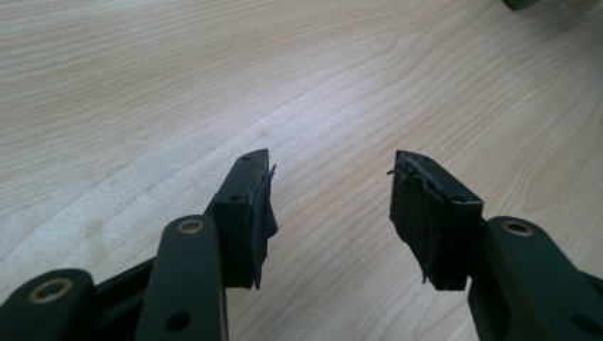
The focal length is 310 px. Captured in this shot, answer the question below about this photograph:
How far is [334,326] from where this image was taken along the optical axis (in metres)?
0.130

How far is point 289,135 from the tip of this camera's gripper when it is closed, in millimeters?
45

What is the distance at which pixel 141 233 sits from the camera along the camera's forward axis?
116mm

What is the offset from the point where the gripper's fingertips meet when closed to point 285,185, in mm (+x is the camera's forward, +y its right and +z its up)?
(27, -17, 1)

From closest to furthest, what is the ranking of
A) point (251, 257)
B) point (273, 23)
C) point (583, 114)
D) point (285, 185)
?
point (251, 257), point (285, 185), point (273, 23), point (583, 114)

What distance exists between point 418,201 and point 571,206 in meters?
0.186

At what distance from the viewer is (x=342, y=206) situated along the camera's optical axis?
147 mm

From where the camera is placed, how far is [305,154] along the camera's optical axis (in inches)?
5.85

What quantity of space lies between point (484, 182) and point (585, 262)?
8.6 cm

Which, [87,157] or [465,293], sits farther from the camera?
[465,293]

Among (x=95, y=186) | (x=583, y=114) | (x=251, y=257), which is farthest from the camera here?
(x=583, y=114)

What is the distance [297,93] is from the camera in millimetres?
157

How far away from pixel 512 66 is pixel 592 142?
0.278ft

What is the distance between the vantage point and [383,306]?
0.140 metres

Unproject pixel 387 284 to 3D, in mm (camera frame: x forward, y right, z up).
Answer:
(143, 40, -53)

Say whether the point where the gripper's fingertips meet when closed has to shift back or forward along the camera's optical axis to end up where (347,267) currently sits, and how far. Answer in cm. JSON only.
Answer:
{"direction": "forward", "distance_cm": 2.6}

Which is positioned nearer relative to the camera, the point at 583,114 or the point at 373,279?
the point at 373,279

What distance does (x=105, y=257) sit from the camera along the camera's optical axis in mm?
111

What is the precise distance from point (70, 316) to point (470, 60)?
0.242m

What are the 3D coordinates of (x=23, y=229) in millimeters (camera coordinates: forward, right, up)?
(105, -95, -20)

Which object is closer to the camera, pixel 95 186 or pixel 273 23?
pixel 95 186

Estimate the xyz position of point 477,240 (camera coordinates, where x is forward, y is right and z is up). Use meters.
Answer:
(0.073, 0.042, -0.017)

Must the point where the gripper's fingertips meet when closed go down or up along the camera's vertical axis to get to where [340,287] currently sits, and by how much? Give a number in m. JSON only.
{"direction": "down", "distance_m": 0.044}

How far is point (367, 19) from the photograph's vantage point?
0.618ft

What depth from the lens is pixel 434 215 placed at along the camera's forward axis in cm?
7.8

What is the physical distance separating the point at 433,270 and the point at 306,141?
3.46 inches
